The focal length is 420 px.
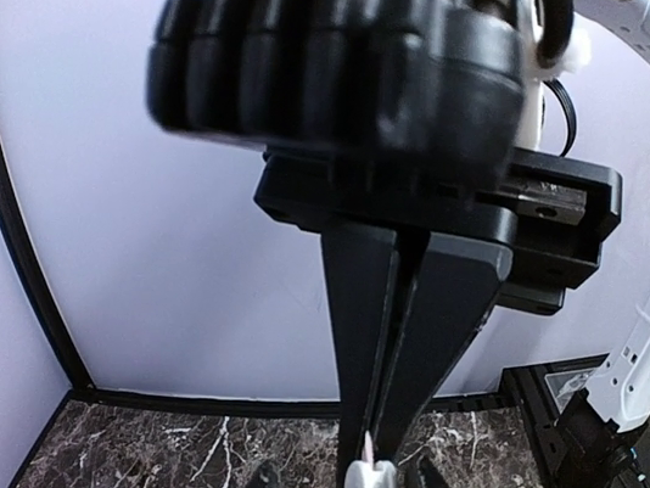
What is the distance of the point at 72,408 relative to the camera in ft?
1.843

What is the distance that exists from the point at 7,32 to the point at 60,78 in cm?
12.6

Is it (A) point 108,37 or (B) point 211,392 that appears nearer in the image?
(A) point 108,37

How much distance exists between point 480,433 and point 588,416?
0.187 metres

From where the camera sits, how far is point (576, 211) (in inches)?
3.63

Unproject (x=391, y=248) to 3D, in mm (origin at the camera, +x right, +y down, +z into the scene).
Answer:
(16, 1, 98)

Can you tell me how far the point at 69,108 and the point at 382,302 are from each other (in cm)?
53.1

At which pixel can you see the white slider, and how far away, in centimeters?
(369, 486), 9.1 centimeters

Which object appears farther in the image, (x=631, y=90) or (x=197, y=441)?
(x=197, y=441)

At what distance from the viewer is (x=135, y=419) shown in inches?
21.43

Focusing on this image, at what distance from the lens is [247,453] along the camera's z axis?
489 millimetres

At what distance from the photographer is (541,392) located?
518 millimetres

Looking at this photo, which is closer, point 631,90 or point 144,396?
point 631,90

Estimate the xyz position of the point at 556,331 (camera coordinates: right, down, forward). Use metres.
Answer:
(0.343, 0.129, 0.544)

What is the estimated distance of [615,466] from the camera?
0.946 ft

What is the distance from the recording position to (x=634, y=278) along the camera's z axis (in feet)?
1.635

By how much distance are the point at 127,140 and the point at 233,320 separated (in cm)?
28.3

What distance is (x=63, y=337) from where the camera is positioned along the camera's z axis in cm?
60.5
